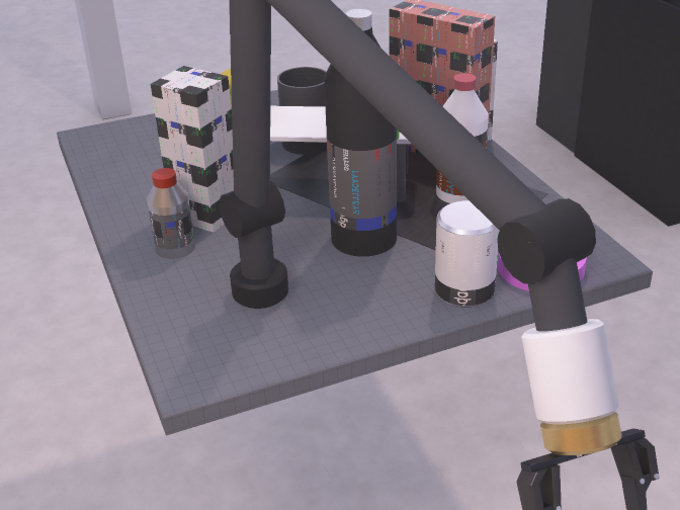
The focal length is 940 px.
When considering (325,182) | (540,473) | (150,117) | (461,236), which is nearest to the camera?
(540,473)

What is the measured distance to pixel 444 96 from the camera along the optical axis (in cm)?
137.4

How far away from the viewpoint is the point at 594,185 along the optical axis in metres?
2.798

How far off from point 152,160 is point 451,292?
58.1cm

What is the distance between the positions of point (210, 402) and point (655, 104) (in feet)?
6.210

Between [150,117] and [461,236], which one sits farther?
[150,117]

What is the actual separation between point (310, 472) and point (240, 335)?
86.4cm

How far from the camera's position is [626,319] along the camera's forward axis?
226.3 centimetres

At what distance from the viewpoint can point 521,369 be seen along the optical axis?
2.124 m

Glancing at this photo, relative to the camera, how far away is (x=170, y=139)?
1.239 meters

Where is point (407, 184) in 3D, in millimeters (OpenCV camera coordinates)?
(99, -103, 1379)

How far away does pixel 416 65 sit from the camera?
1.378m

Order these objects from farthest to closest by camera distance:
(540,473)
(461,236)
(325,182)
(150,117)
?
(150,117) → (325,182) → (461,236) → (540,473)

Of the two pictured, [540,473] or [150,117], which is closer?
[540,473]

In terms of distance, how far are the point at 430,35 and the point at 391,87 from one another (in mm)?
572

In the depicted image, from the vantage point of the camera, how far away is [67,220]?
2731mm

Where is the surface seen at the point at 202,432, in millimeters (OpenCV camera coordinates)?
(-289, 375, 1998)

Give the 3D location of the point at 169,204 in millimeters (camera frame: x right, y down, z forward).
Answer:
(-215, -63, 1196)

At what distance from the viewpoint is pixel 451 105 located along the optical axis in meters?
1.264

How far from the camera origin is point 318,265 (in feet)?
3.987

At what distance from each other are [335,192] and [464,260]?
0.203m

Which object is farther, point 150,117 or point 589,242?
point 150,117

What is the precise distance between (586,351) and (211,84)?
66.2 cm
